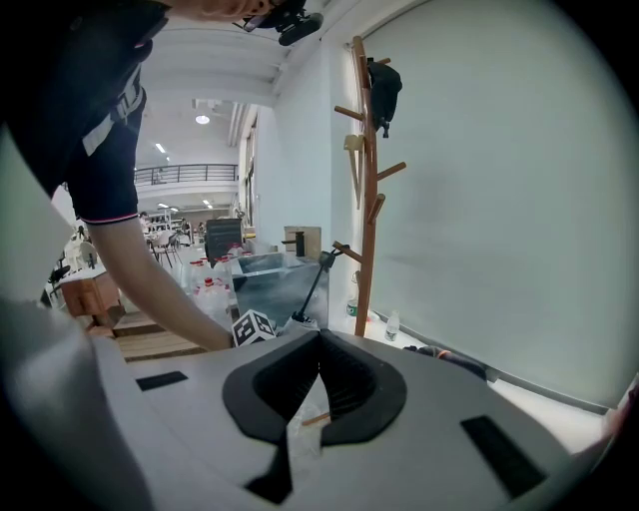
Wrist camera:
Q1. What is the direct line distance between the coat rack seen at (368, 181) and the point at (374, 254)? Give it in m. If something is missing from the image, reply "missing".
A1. 0.569 meters.

